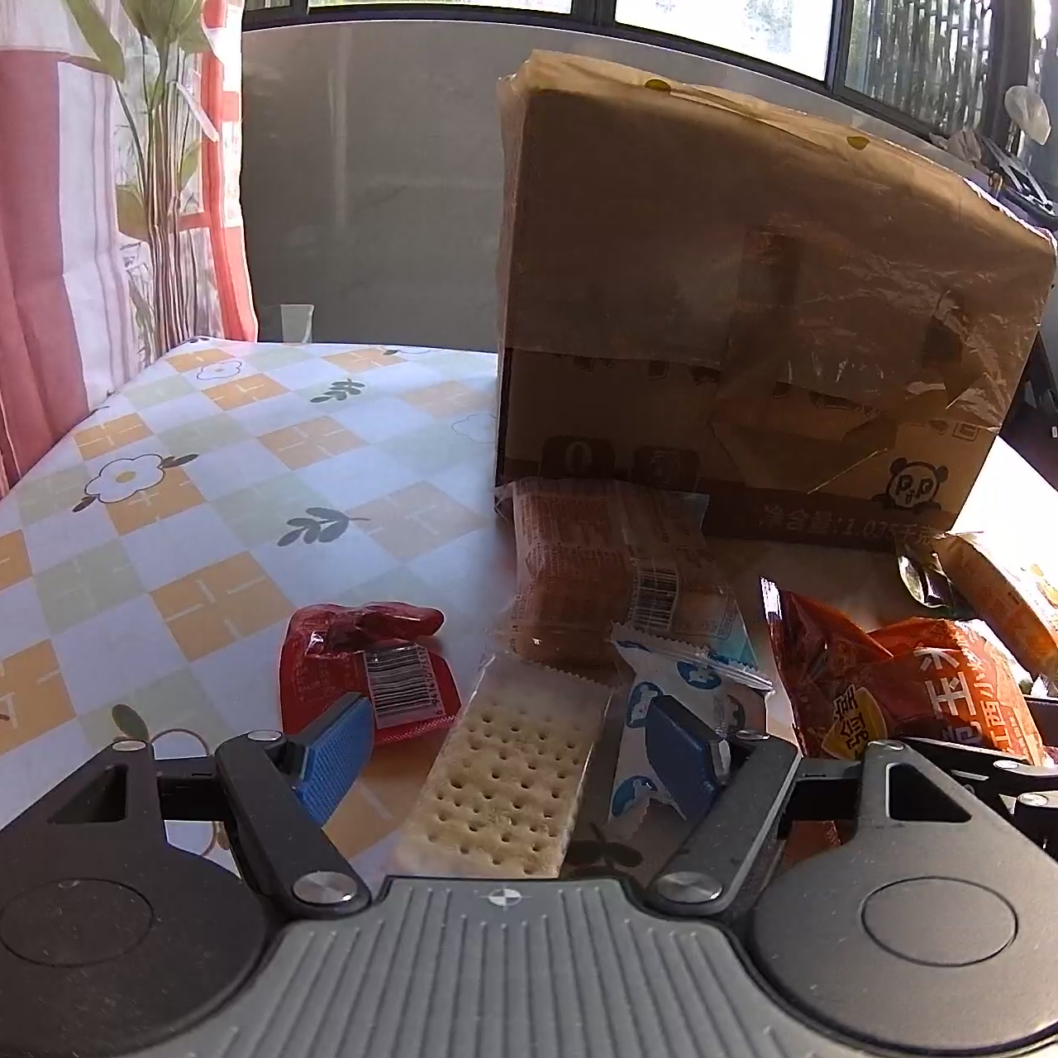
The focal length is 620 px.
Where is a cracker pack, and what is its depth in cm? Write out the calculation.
Location: (512, 778)
Edge pixels: (438, 755), (579, 804)
Span in the image = √((579 − 438)² + (804 − 755)²) = 149 px
Actual span ≈ 4.7 cm
Depth = focal length × actual span ÷ span in the image = 620 × 4.7 ÷ 149 = 19.6 cm
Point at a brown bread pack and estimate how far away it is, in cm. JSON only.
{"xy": [603, 571], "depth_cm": 22.9}
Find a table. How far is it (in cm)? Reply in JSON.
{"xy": [190, 497], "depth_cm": 32.0}
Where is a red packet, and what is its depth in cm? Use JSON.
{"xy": [372, 670], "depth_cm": 22.2}
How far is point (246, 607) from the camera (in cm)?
25.8
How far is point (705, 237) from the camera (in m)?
0.225
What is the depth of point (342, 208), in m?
1.241
